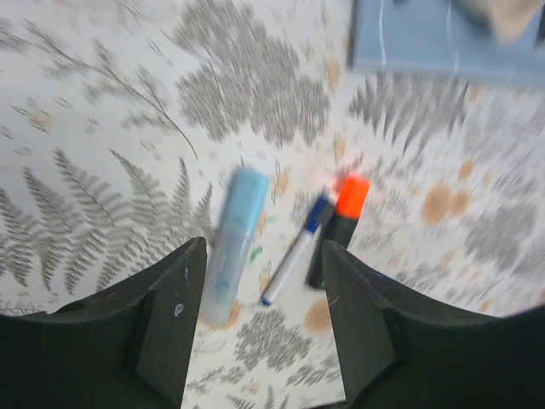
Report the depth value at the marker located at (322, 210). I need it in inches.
Approximately 10.8 in.

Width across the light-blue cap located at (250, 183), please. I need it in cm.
Something like 2.6 cm.

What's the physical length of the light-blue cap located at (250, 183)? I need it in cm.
Somewhere around 4.6 cm.

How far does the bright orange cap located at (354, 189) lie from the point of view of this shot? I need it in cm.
Maybe 28.1 cm.

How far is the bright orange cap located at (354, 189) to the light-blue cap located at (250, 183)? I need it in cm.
roughly 9.4 cm

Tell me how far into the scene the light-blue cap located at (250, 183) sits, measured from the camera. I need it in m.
Its depth is about 0.243 m.

